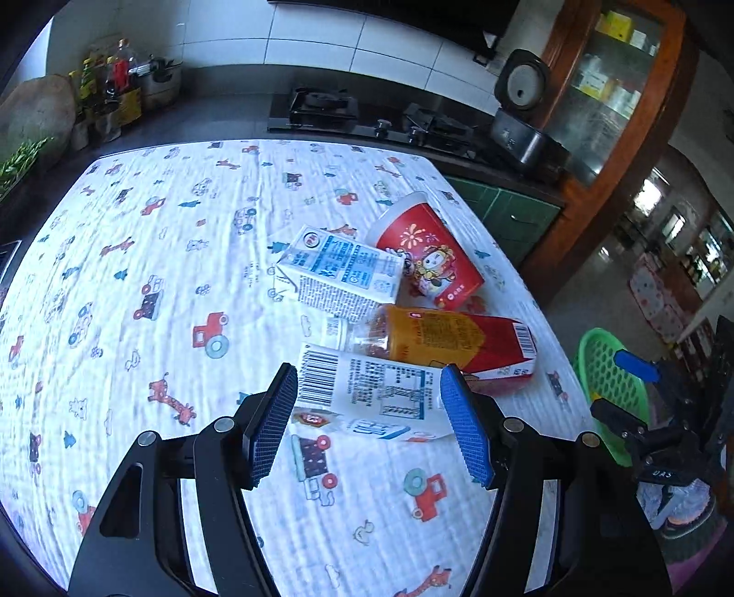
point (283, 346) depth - 23.0 cm
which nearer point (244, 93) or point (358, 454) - point (358, 454)
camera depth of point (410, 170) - 53.1 cm
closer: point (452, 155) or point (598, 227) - point (452, 155)
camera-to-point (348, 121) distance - 70.5 cm
